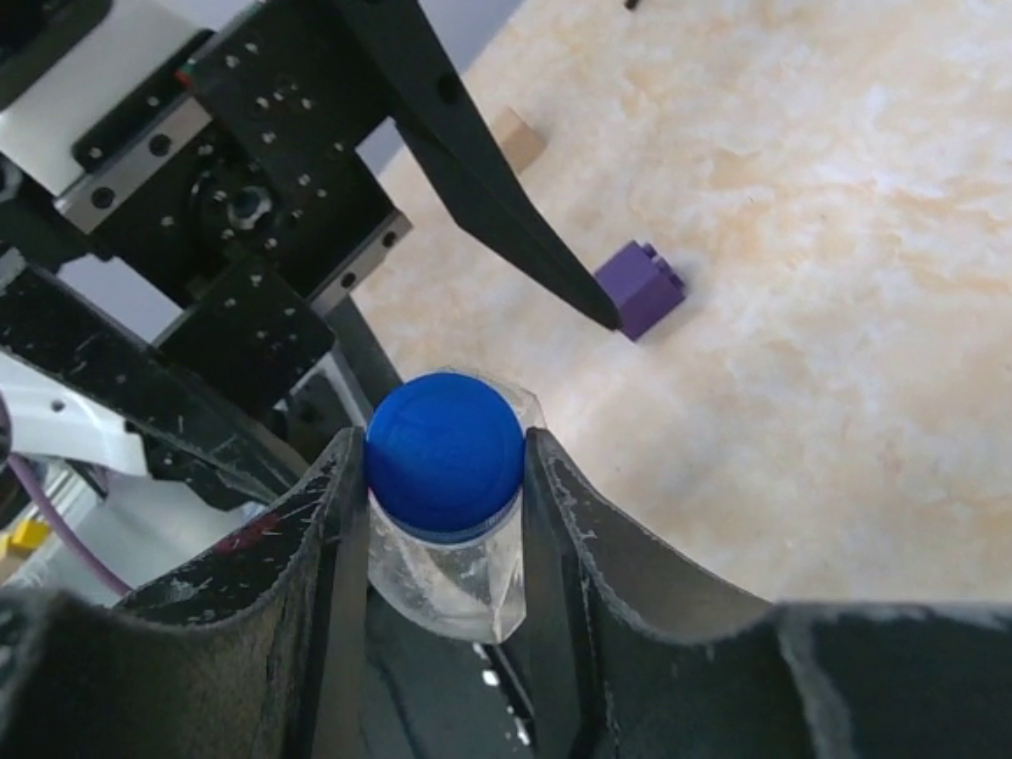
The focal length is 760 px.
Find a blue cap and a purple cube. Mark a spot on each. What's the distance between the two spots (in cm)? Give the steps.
Blue cap: at (442, 468), depth ≈ 13.2 cm
Purple cube: at (639, 281), depth ≈ 40.3 cm
Difference in the image plane ≈ 10.9 cm
Depth difference = 40.3 - 13.2 = 27.1 cm
Straight-line distance = sqrt(difference in the image plane^2 + depth difference^2) = sqrt(10.9^2 + 27.1^2) = 29.2 cm
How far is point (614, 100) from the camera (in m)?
0.53
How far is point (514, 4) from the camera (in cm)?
72.3
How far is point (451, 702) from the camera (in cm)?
39.6
